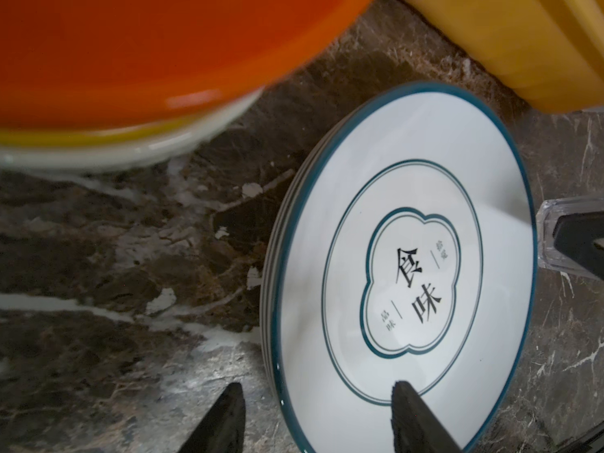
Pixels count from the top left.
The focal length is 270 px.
Q1. If this photo were printed and then turned round through a half circle, which side would the top plate near <405, 268> be on, left or right?
A1. left

Q2. Is the yellow plastic bin near <579, 55> closer to the right or left edge of the photo?
A2. right

Q3. Would the part of the top plate near <405, 268> survive a crop that discards the right half of the image?
A3. no

